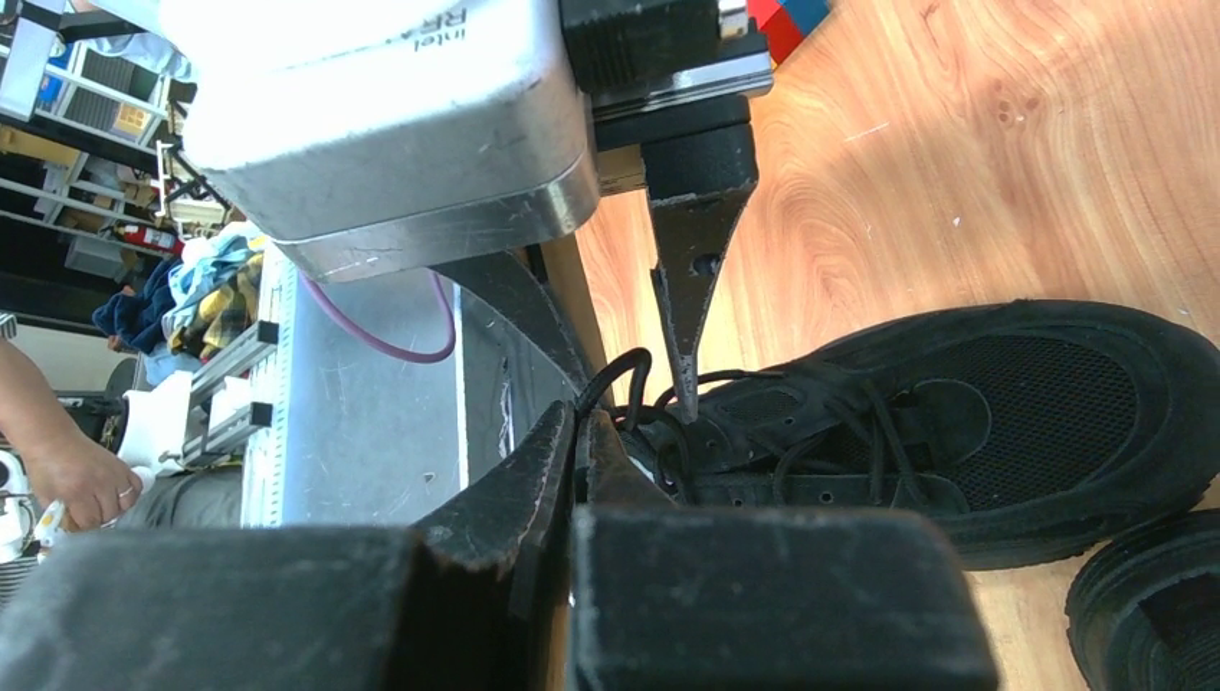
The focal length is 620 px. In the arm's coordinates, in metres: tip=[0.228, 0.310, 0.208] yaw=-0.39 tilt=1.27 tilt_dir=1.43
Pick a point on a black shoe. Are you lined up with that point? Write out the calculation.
Black shoe: pixel (1145, 586)
Going straight down, the gripper lands at: (767, 455)
Gap right in the image: about 0.099 m
Gap up in the image: about -0.043 m
Image right, in the arm's axes = (cos(yaw), sin(yaw)) = (cos(-0.39), sin(-0.39)) = (0.925, -0.380)
Image up, in the arm's axes = (-sin(yaw), cos(yaw)) = (0.380, 0.925)
Move = gap right * image right + gap up * image up = 0.099 * (0.925, -0.380) + (-0.043) * (0.380, 0.925) = (0.075, -0.077) m
New position = tip + move = (0.228, 0.310) + (0.075, -0.077) = (0.303, 0.233) m
Length of the move = sqrt(0.075^2 + (-0.077)^2) = 0.107 m
Lined up (within 0.02 m)? 0.107 >= 0.02, so no
